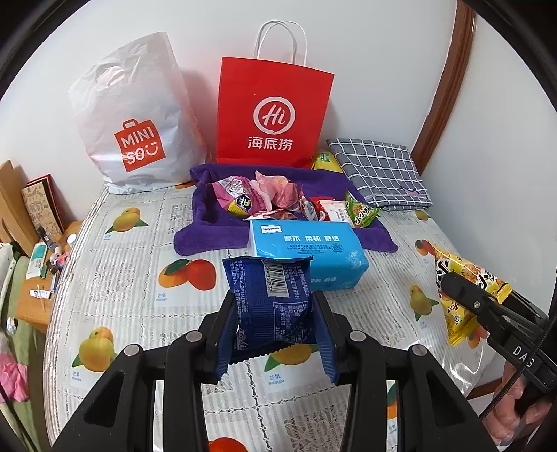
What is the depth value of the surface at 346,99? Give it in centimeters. It's about 46.4 centimeters away.
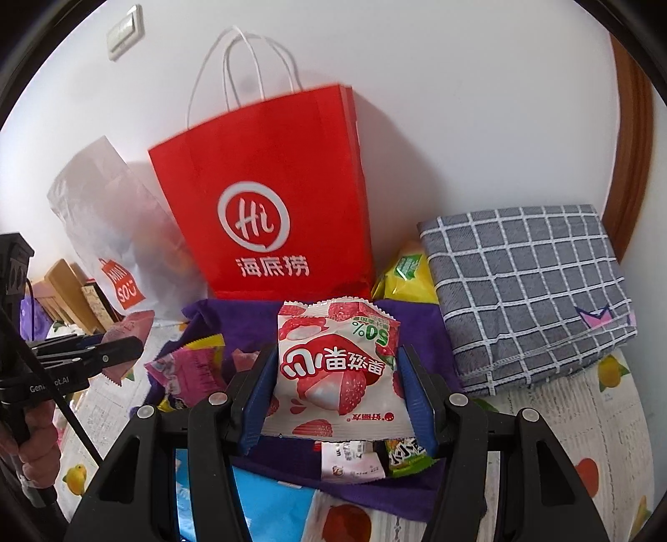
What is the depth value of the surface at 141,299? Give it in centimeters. It's about 31.1 centimeters away.
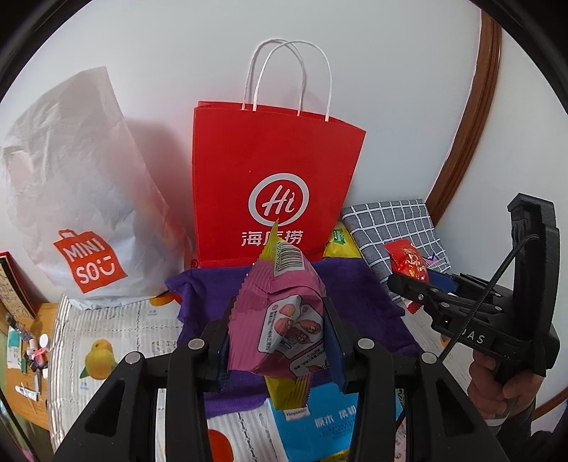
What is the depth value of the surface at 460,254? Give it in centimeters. It's about 52.6 centimeters away.
